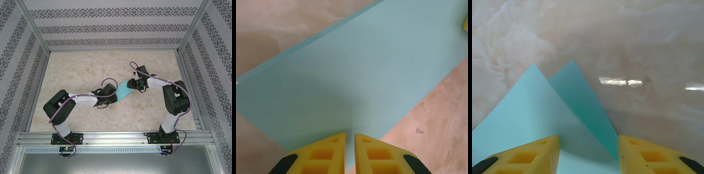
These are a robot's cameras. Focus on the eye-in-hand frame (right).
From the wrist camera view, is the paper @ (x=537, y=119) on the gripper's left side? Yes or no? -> Yes.
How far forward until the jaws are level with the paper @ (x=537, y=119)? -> Approximately 40 mm.
